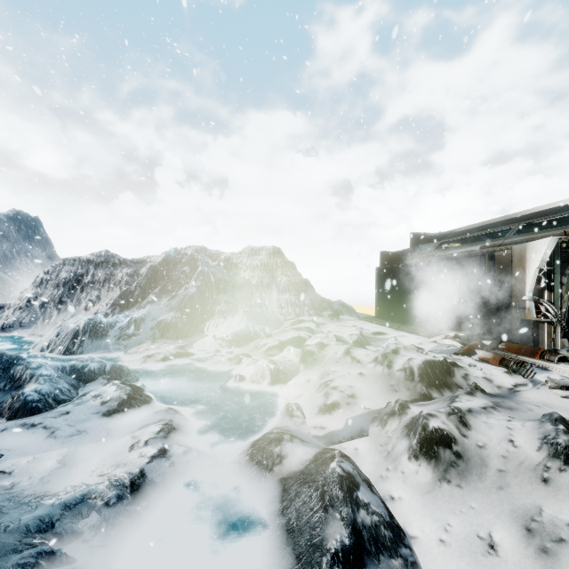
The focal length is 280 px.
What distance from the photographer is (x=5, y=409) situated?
576 centimetres

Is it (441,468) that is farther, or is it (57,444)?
(57,444)

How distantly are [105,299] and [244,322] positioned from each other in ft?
34.0

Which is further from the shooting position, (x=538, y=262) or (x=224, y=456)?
(x=538, y=262)

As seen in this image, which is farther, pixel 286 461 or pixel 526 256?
pixel 526 256

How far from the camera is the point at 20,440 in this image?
16.2ft

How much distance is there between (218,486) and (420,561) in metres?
2.64

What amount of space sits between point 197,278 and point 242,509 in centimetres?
1452

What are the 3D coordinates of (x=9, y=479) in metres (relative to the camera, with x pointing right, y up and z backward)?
(-3.72, -2.64, -3.85)

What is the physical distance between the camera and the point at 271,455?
4.29 m

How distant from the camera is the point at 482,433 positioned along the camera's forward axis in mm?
3781

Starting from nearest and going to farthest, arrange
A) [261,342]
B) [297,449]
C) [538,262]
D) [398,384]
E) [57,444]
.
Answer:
1. [297,449]
2. [57,444]
3. [398,384]
4. [538,262]
5. [261,342]

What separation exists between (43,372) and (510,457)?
29.1 feet

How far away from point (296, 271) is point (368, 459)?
16109 mm

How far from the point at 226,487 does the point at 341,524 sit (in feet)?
6.24

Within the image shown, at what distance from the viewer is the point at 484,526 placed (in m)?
2.88

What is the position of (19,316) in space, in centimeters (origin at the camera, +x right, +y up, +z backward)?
(-1551, -184, -1662)

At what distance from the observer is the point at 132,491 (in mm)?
3656

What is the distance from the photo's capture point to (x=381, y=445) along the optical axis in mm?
4508

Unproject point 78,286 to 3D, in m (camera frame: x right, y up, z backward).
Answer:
(-13.70, -0.15, -18.94)

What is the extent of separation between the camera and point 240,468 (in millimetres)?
4301

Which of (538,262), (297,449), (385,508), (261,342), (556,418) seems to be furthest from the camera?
(261,342)

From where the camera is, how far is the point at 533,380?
19.0 feet
